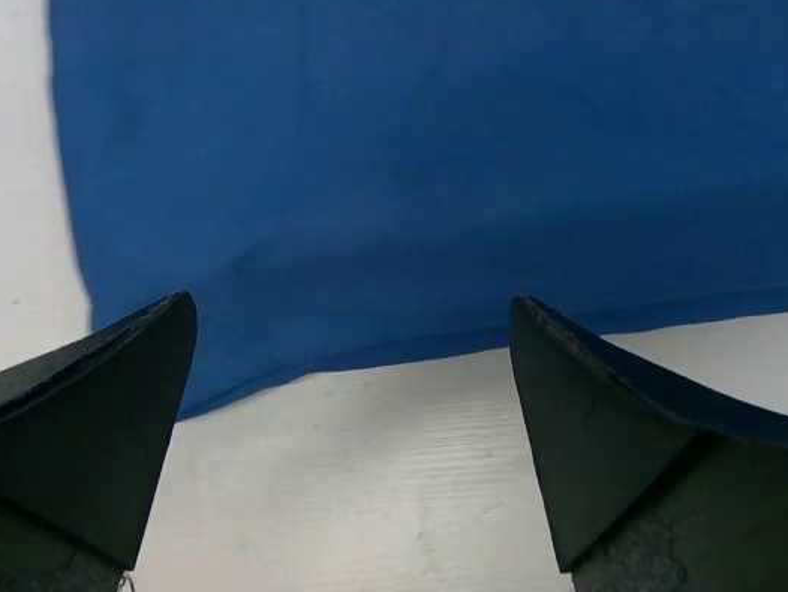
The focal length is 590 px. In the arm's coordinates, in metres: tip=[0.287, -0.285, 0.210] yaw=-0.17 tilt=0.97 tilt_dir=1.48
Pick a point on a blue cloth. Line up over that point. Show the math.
Blue cloth: pixel (370, 105)
Spot straight below the gripper: (399, 298)
Offset right in the picture ~ -0.013 m
Offset up in the picture ~ 0.091 m
Picture right, in the arm's axes = (cos(yaw), sin(yaw)) = (cos(-0.17), sin(-0.17)) = (0.986, -0.169)
Picture up, in the arm's axes = (-sin(yaw), cos(yaw)) = (0.169, 0.986)
Move = offset right * picture right + offset up * picture up = -0.013 * (0.986, -0.169) + 0.091 * (0.169, 0.986) = (0.003, 0.092) m
Target = tip + move = (0.287, -0.285) + (0.003, 0.092) = (0.290, -0.193) m
Distance to move = sqrt(0.003**2 + 0.092**2) = 0.092 m
Lined up before the move (within 0.02 m)? 0.092 >= 0.02, so no
